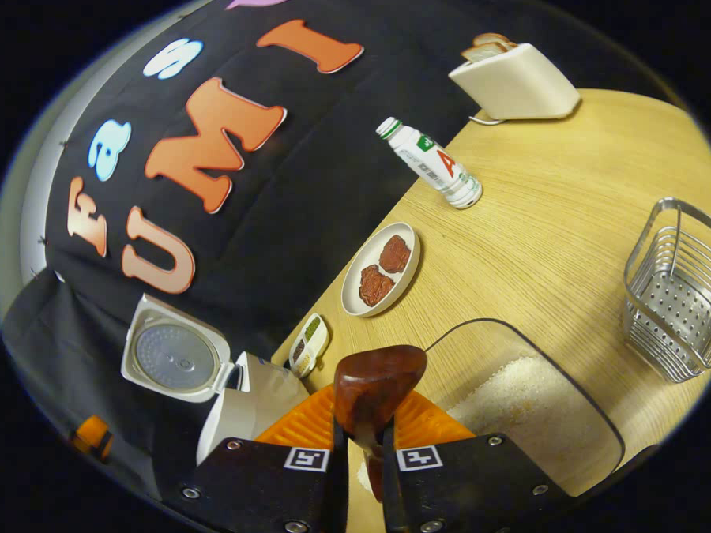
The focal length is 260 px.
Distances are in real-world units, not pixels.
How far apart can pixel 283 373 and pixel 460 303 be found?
0.336 metres

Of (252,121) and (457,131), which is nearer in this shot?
(252,121)

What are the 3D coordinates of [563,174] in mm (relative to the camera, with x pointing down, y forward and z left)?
(-137, 224, -268)

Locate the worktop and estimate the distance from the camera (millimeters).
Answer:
[563,216], 210 millimeters

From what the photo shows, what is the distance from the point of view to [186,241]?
659mm

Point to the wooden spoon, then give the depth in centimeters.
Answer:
(374, 387), 7.4 centimeters

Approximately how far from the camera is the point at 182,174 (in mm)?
539

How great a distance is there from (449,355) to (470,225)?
0.220 metres

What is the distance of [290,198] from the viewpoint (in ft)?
2.101

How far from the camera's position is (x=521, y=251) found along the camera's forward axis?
0.248 metres

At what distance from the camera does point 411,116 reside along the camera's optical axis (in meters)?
0.551

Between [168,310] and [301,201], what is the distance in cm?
45.0

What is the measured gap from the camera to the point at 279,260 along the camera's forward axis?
745 mm

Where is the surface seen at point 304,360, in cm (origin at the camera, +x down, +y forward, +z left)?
(25.0, 55.0, 12.0)

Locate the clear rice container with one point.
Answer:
[548, 406]

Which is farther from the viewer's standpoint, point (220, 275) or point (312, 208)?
point (220, 275)

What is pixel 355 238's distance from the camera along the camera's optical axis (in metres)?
0.733

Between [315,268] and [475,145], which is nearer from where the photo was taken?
[475,145]

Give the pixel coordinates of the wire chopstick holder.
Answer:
[682, 291]

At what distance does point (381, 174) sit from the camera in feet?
2.080

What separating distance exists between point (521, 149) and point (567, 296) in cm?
30.8
